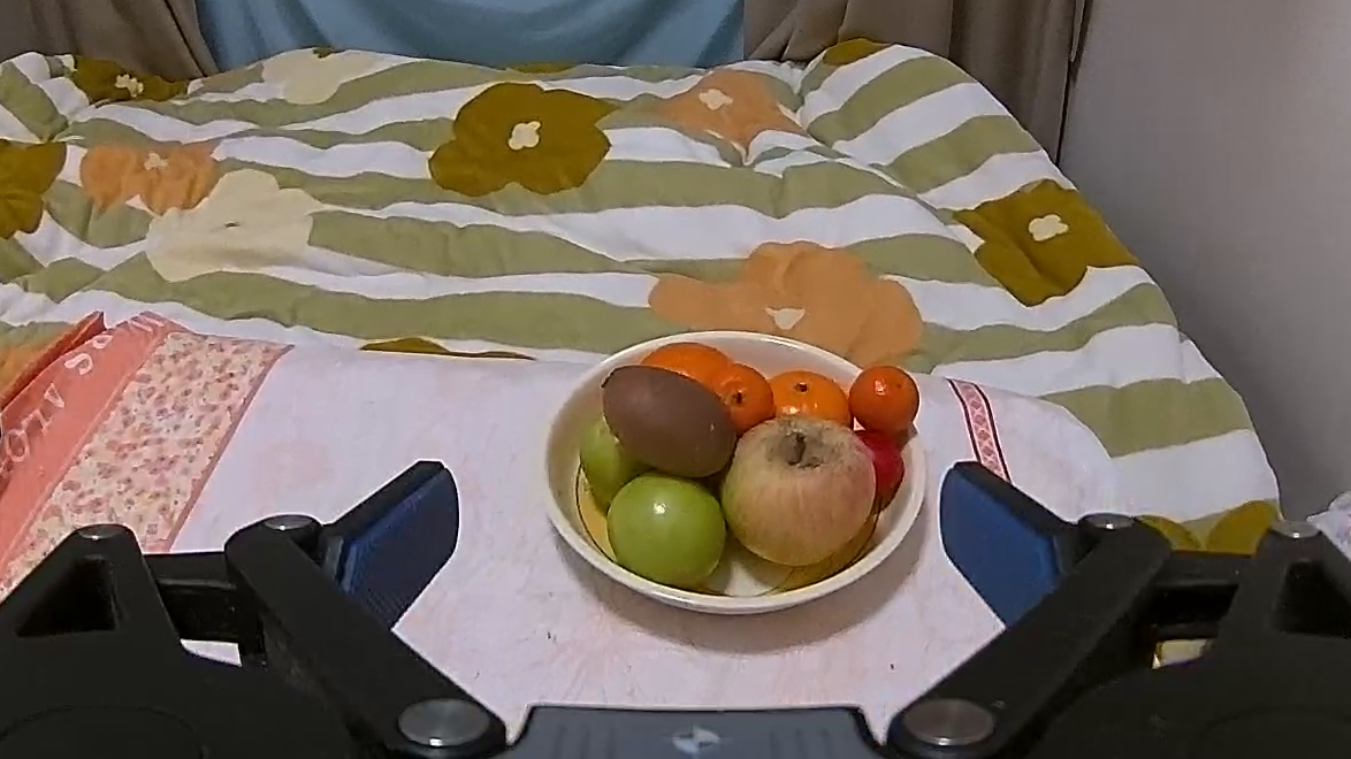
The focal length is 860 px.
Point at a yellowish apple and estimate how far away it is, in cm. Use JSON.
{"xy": [800, 492], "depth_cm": 37.0}
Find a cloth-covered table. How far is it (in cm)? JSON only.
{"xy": [509, 599], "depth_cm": 38.9}
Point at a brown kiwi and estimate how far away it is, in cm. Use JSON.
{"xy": [668, 421], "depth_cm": 38.3}
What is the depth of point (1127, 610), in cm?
7.2
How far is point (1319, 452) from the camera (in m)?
0.833
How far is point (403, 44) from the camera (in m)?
1.634
